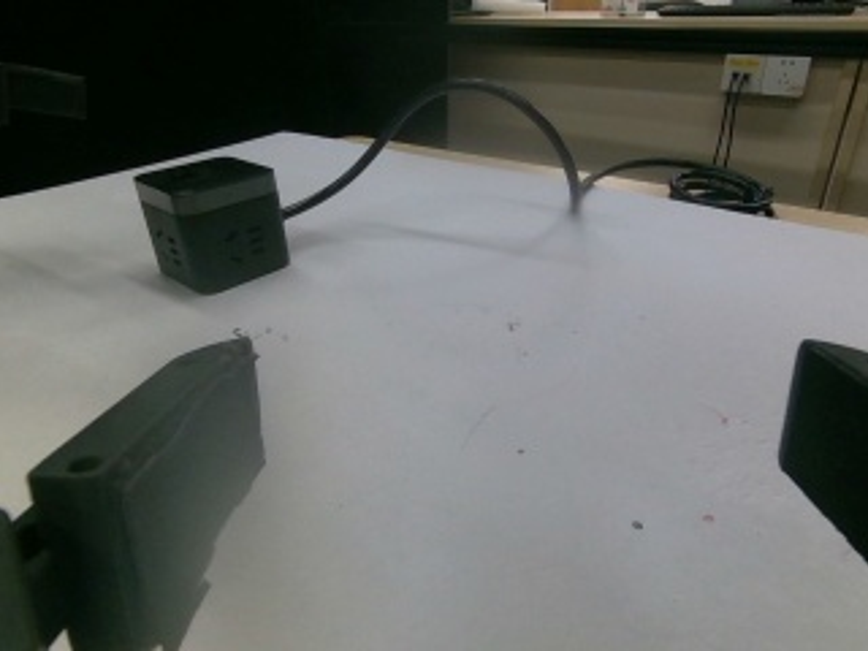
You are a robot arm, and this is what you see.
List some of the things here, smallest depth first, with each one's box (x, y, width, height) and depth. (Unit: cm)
1. black cube power strip: [136, 157, 154, 136], 30.4 cm
2. coiled black cable: [285, 79, 298, 141], 34.0 cm
3. coiled black cable: [583, 157, 190, 60], 46.5 cm
4. white wall socket: [760, 57, 51, 41], 124.4 cm
5. white wall socket: [722, 54, 43, 41], 126.8 cm

